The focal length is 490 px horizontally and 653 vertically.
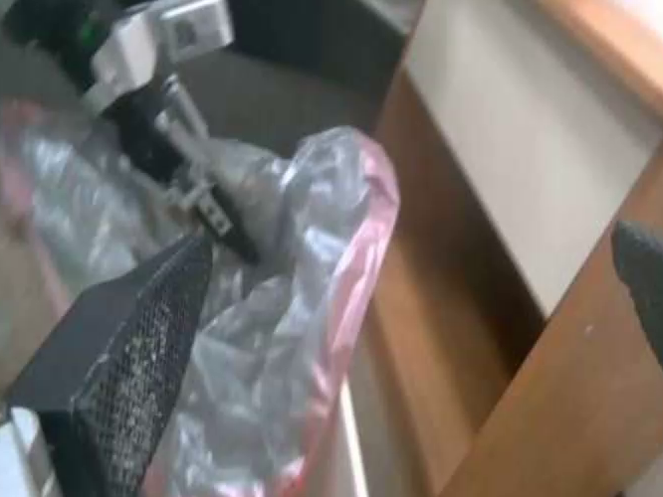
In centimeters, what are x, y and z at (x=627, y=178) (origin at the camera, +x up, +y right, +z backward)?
(4.0, 22.5, -34.8)

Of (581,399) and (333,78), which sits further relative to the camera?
(333,78)

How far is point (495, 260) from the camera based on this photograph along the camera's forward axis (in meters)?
0.877

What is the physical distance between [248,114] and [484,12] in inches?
15.84

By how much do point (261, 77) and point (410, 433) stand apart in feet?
1.500

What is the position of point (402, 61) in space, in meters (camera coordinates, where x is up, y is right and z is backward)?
(0.200, 0.101, -0.673)

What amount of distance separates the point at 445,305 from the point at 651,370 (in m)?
0.315

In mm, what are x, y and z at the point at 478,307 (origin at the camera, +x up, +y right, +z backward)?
(-73, 241, -780)

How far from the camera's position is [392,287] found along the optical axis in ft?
2.401

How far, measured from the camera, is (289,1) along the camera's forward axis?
27.94 inches

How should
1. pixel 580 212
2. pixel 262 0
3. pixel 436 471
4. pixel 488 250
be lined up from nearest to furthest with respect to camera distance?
pixel 580 212, pixel 436 471, pixel 262 0, pixel 488 250

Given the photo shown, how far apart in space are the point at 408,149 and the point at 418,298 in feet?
0.582

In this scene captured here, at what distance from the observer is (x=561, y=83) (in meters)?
0.412

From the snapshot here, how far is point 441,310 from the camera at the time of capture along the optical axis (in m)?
0.741

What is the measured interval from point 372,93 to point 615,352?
515mm

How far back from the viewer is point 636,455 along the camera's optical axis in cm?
59.3

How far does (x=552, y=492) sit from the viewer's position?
0.581 metres

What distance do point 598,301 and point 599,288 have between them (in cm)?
1.4

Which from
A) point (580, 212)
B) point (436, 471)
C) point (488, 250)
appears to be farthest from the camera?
point (488, 250)

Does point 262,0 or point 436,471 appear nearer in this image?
point 436,471

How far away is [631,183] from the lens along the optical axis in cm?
34.5

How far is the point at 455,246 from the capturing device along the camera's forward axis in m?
0.864
